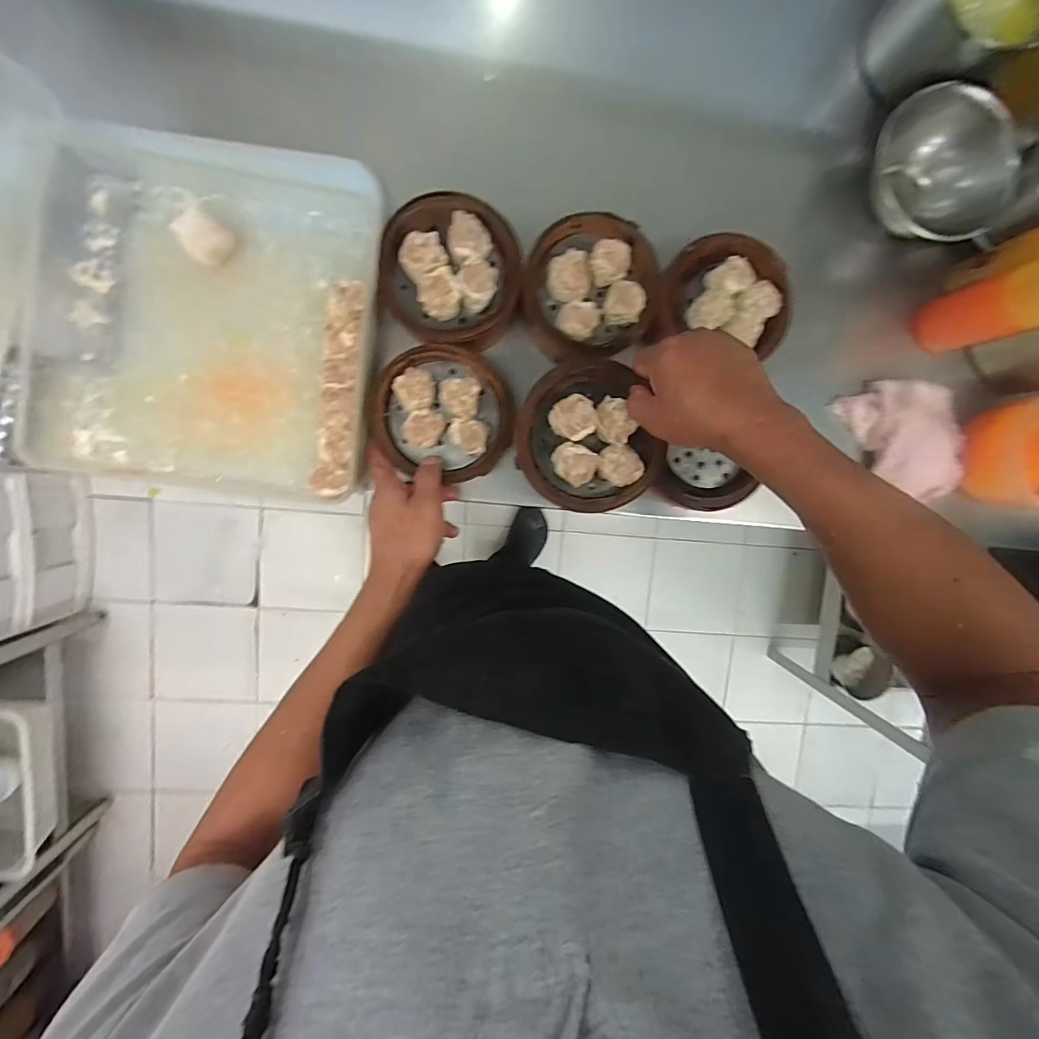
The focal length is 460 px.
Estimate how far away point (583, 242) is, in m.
0.445
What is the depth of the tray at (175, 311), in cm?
45.1
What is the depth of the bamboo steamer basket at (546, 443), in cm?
43.7
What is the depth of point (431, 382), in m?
0.460
